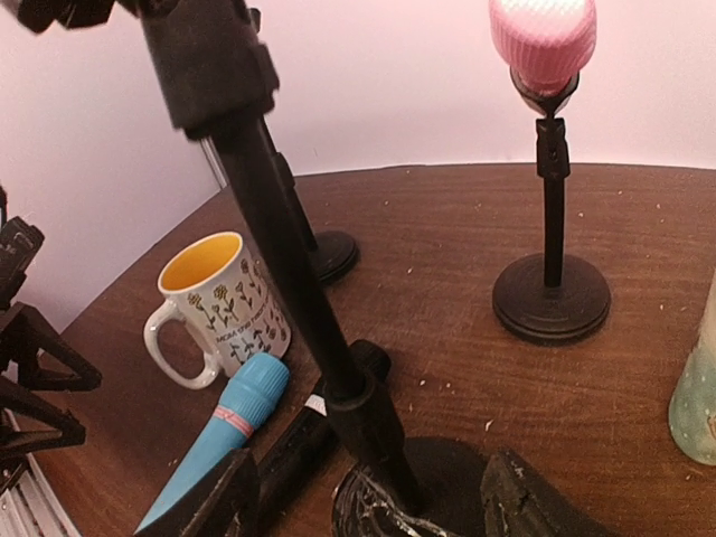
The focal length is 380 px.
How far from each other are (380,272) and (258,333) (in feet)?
0.534

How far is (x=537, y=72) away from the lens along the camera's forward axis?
12.3cm

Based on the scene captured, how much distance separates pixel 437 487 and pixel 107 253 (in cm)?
77.1

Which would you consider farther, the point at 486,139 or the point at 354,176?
the point at 354,176

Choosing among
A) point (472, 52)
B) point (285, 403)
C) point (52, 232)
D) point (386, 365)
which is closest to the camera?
point (386, 365)

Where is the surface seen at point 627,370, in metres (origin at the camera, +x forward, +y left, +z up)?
(0.238, -0.204, -0.082)

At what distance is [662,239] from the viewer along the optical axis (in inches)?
13.05

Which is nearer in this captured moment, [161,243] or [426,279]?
[426,279]

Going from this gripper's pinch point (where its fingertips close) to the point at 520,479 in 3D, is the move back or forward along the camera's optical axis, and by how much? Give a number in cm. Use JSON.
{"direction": "back", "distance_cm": 1.7}

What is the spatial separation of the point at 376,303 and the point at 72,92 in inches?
29.29

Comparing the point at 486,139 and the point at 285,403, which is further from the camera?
the point at 486,139

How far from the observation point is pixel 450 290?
14.74 inches

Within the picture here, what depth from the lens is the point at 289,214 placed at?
0.290 feet

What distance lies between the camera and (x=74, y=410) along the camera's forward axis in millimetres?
367

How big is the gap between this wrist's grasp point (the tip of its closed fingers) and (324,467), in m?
0.189

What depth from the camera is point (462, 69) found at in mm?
542

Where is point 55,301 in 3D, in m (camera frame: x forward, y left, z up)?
(0.569, 0.602, -0.070)

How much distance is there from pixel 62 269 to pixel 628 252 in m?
0.909

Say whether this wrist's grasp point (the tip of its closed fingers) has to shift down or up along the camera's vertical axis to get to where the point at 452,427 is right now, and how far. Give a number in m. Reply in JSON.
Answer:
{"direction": "down", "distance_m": 0.063}

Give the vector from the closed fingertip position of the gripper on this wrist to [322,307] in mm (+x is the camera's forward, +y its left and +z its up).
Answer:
(10, 13, 43)

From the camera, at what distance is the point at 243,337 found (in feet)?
1.036

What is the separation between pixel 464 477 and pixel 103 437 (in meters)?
0.373

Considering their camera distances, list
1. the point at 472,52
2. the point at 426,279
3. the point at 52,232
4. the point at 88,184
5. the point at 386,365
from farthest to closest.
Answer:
the point at 88,184 > the point at 52,232 > the point at 472,52 > the point at 426,279 > the point at 386,365

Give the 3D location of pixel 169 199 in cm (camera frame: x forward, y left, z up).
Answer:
(81.1, 46.0, 15.6)

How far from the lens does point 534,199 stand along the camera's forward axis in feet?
1.531

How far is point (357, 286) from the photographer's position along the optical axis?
420 millimetres

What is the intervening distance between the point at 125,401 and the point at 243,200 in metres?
0.413
